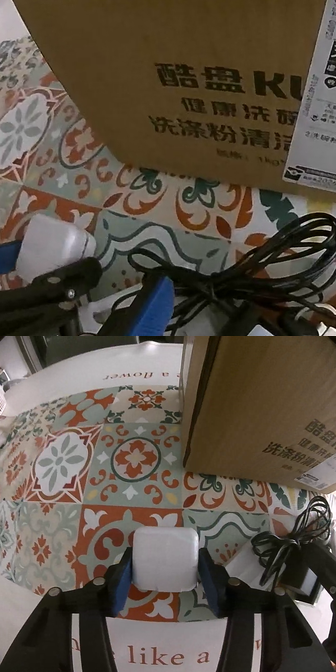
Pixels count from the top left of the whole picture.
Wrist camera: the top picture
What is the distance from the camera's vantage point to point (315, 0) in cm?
7.1

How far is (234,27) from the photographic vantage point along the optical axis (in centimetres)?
9.1

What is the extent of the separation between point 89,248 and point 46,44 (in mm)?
119

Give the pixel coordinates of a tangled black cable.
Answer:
(266, 256)

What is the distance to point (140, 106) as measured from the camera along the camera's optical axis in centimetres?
15.0

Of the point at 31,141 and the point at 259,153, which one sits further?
the point at 31,141

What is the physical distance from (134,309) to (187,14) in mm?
92

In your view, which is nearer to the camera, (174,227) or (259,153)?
(259,153)

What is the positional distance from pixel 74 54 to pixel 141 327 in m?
0.112

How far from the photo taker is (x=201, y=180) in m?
0.206

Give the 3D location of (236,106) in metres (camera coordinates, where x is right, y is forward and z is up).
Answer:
(0.026, 0.124, 0.025)

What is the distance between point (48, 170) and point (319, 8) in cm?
23.6

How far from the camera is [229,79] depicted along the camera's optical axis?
112mm

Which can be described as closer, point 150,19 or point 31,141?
point 150,19

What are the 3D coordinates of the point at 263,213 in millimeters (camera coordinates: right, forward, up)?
(55, 182, -27)

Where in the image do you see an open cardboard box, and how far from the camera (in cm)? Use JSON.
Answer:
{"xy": [214, 41], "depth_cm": 9.9}

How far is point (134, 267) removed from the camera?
0.187 m

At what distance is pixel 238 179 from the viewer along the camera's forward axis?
179 mm

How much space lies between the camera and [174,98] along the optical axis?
0.135 metres
